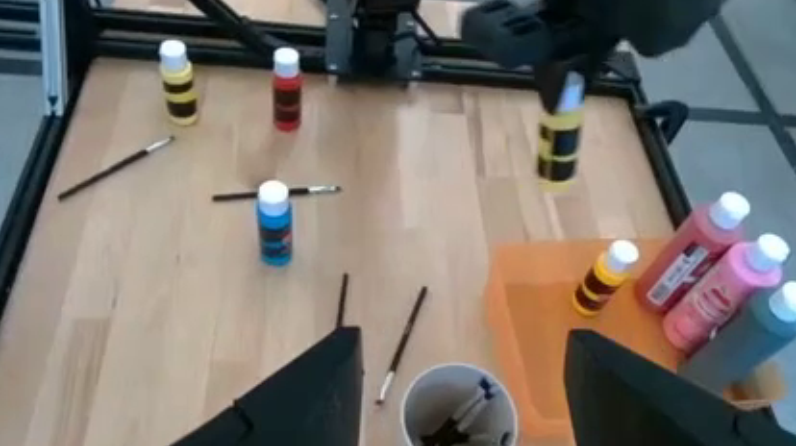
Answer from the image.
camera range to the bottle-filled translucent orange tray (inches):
26.1
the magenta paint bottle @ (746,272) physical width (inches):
1.7
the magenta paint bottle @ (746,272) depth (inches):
21.7
